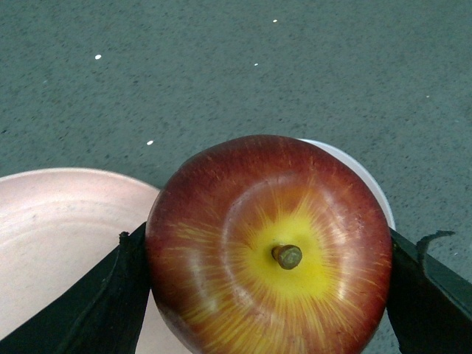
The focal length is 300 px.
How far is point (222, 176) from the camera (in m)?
0.079
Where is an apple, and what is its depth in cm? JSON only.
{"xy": [269, 243], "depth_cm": 7.6}
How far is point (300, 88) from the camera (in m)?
0.299
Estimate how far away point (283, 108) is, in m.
0.284
